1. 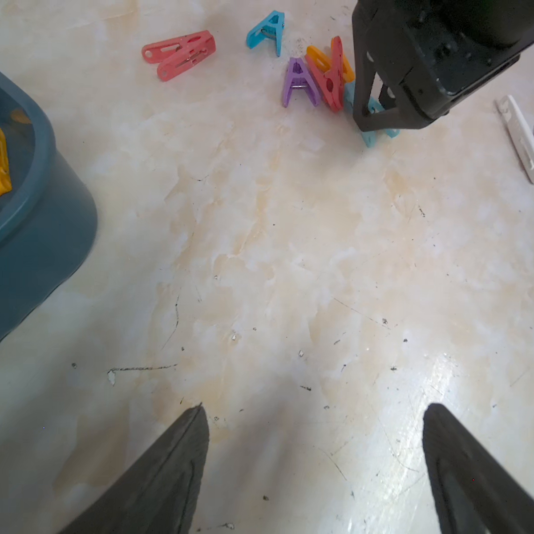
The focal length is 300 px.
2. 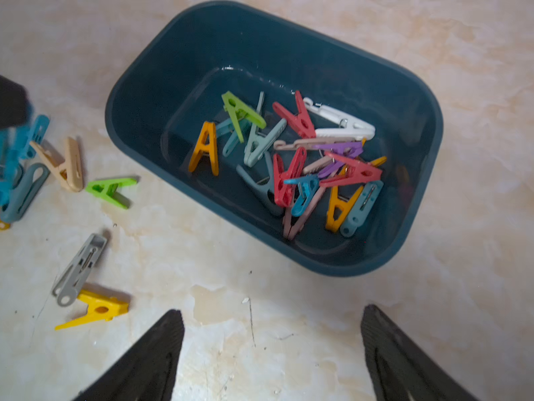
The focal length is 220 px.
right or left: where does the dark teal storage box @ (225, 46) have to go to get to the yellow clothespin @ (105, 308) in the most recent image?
left
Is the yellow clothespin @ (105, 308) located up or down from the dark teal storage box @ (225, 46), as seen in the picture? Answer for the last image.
down
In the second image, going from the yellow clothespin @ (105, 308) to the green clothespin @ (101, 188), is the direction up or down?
up
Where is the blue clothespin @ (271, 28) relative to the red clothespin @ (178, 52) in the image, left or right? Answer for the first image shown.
right
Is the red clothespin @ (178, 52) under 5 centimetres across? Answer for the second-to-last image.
yes
